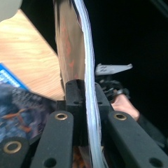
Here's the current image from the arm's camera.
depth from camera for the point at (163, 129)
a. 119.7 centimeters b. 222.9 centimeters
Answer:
a
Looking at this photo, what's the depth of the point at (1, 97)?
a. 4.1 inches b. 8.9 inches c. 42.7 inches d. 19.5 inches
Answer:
b
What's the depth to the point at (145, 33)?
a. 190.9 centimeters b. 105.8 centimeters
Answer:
b
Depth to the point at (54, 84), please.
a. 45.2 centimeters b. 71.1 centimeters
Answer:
a
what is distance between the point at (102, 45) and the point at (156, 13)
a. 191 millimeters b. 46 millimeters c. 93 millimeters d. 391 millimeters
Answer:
d
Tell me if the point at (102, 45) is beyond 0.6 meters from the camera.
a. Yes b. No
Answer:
a
